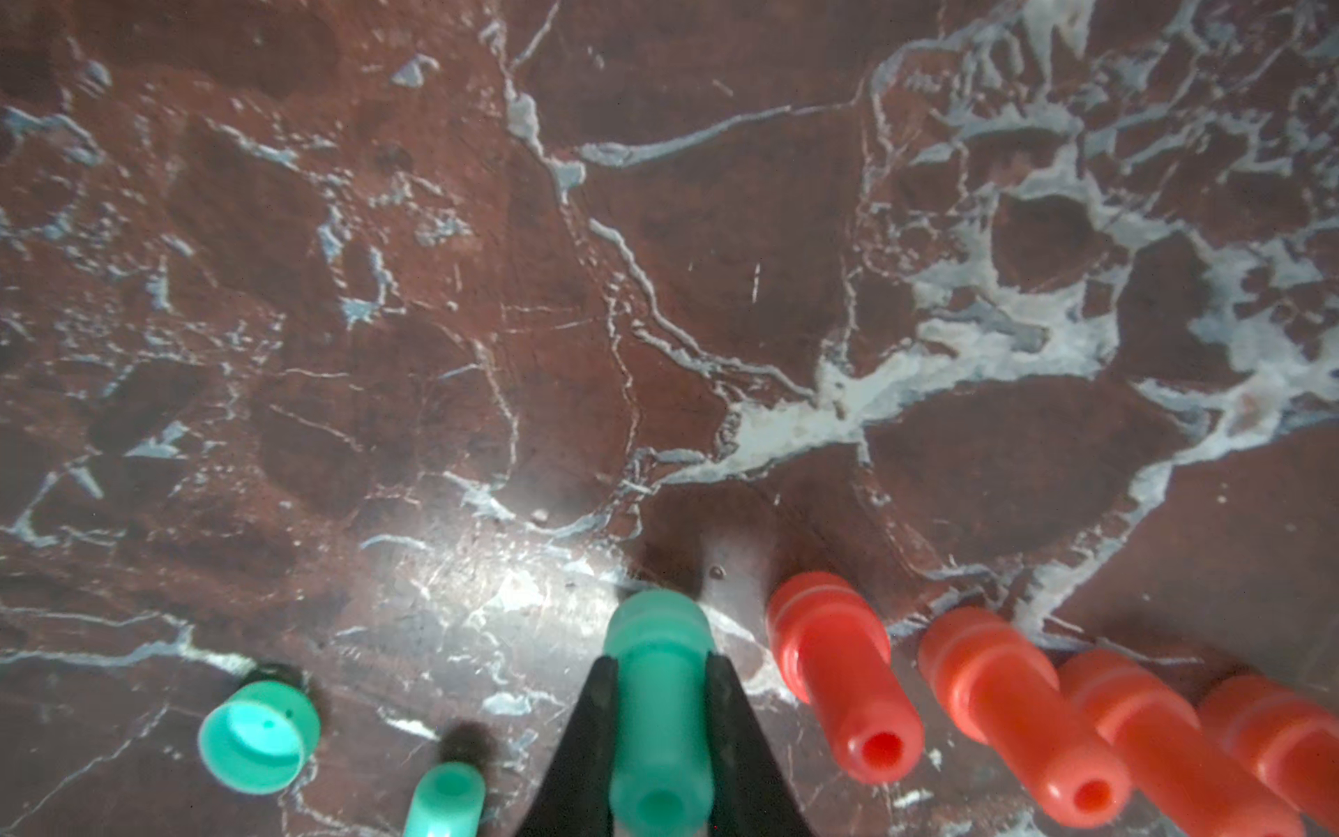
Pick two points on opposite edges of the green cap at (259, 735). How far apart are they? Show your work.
Actual size: about 2.7 cm
Endpoints: (225, 701), (298, 774)
Size in the image = sqrt((298 - 225)^2 + (774 - 701)^2) = 103 px
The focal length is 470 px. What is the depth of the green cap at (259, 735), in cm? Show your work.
Distance from the camera = focal length * actual size / size in the image = 470 * 2.7 / 103 = 12.3 cm
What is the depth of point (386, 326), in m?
0.110
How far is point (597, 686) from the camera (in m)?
0.083
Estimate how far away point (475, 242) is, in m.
0.106
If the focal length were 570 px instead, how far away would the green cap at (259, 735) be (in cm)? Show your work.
Distance from the camera = focal length * actual size / size in the image = 570 * 2.7 / 103 = 14.9 cm
